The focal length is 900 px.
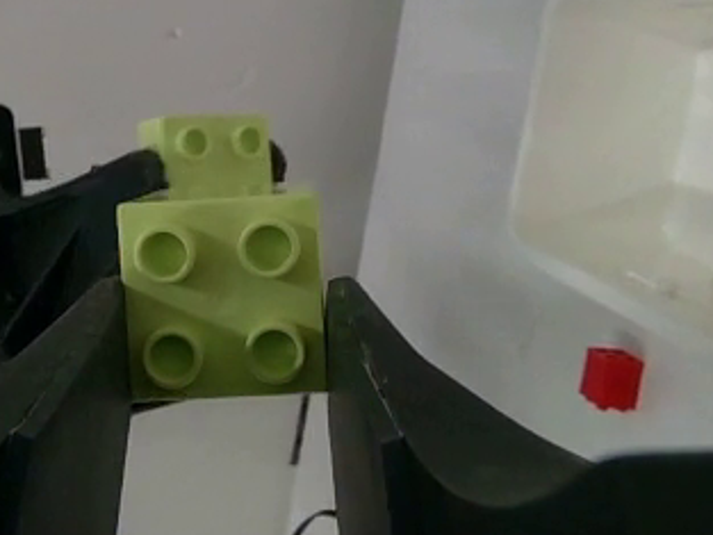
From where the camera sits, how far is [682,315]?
24.9 cm

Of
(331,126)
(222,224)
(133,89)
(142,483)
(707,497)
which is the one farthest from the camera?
(142,483)

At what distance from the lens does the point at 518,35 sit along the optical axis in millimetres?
479

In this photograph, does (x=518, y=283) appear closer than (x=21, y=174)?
No

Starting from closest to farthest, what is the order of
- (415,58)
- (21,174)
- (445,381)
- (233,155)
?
(445,381) < (233,155) < (21,174) < (415,58)

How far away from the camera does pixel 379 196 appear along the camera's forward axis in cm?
68.7

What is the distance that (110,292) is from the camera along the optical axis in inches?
5.20

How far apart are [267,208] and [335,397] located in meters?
0.03

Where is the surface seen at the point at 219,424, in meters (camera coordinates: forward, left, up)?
(0.814, 0.123, -0.140)

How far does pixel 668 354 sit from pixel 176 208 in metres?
0.25

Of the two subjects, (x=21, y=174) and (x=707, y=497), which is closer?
(x=707, y=497)

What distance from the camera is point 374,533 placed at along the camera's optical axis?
90 millimetres

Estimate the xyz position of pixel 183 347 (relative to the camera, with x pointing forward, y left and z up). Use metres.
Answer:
(0.143, 0.028, -0.013)

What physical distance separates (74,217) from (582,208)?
183 millimetres

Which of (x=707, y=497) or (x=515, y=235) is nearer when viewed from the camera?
(x=707, y=497)

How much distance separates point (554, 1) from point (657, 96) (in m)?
0.05

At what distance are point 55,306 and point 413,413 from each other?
0.19 metres

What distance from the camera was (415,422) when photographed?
88 millimetres

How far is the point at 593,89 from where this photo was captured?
32.6cm

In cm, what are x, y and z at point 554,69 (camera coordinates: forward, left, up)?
(32.2, -7.0, 7.1)

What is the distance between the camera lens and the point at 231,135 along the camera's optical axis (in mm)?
218

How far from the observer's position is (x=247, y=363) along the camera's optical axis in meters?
0.14

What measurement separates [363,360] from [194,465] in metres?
0.75
